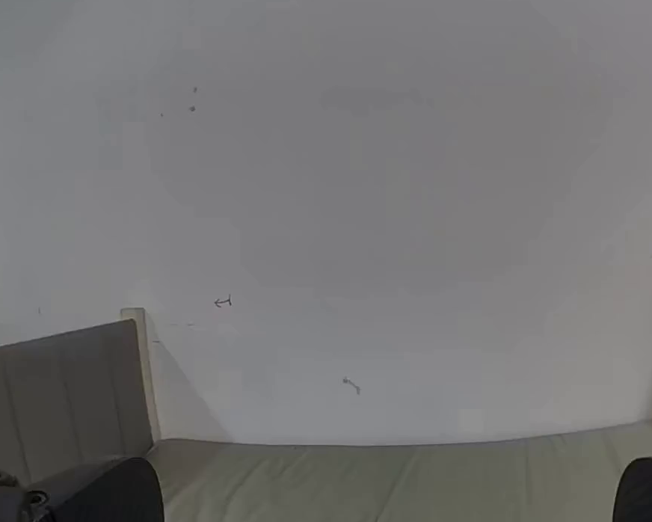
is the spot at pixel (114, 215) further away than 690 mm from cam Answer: yes
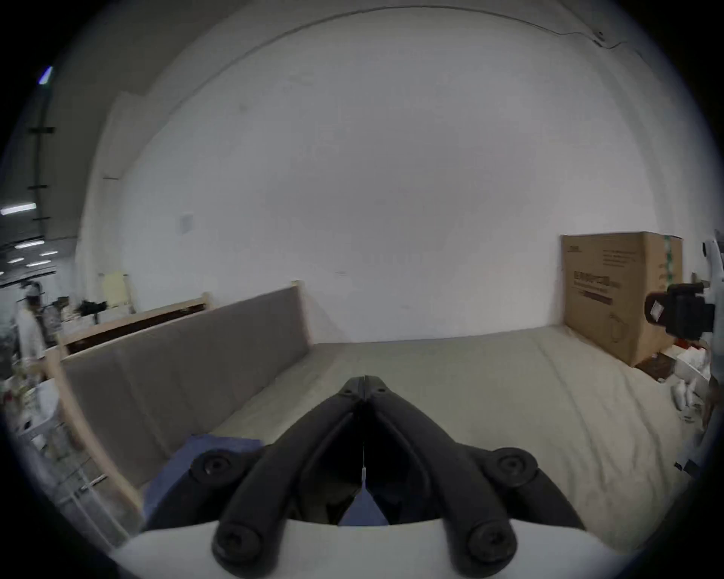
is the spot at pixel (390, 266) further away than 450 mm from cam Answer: yes
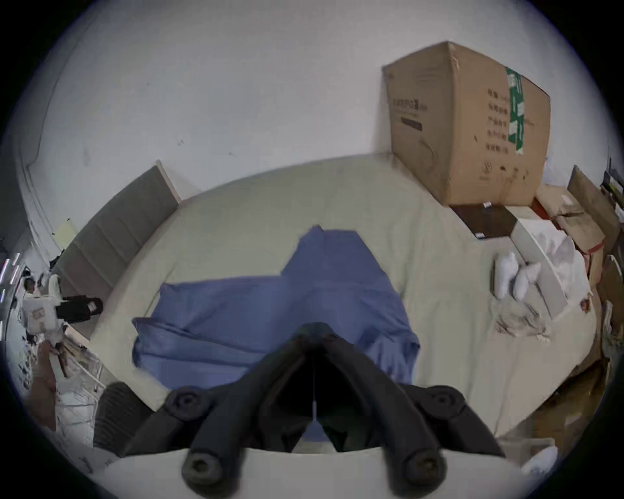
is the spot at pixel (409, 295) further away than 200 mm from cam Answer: yes
